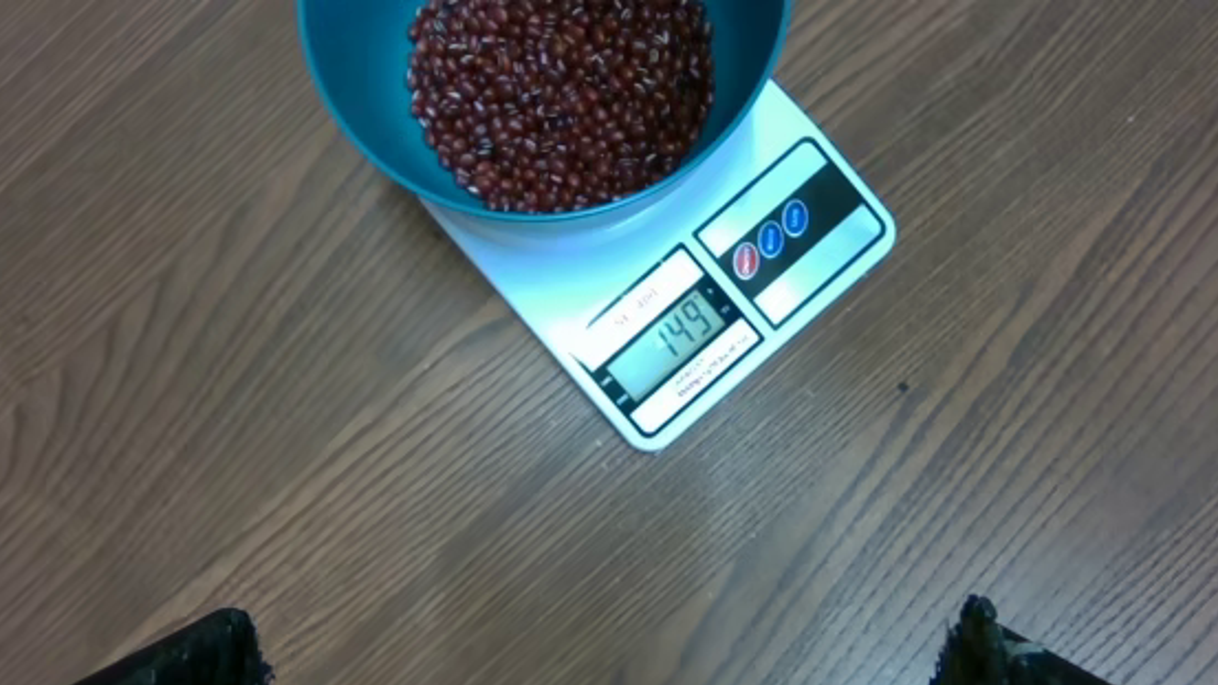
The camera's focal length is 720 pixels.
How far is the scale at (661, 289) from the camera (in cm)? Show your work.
Physical span ≈ 15.2 cm
Opposite edges: (537, 335), (800, 110)
Span in pixels = √((800 − 537)² + (335 − 110)²) = 346 px
Distance from the camera = focal length × physical span / span in pixels = 720 × 15.2 / 346 = 31.6 cm
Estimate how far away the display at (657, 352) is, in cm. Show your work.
Physical span ≈ 5.2 cm
Opposite edges: (621, 384), (711, 306)
Span in pixels = √((711 − 621)² + (384 − 306)²) = 119 px
Distance from the camera = focal length × physical span / span in pixels = 720 × 5.2 / 119 = 31.5 cm
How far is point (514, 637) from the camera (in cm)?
32.3
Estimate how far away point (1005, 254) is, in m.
0.326
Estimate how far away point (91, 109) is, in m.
0.356
